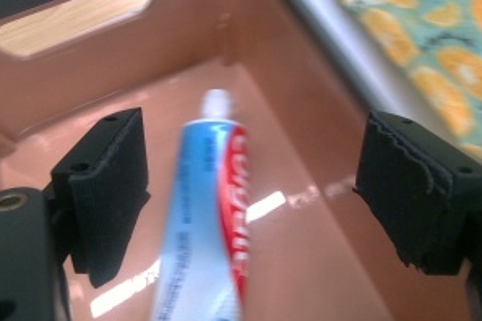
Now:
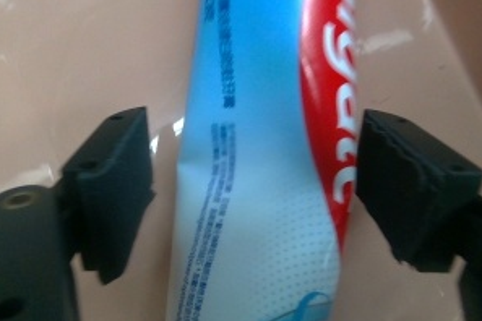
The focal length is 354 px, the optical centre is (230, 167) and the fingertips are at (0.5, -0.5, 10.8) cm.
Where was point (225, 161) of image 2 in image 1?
[185, 252]
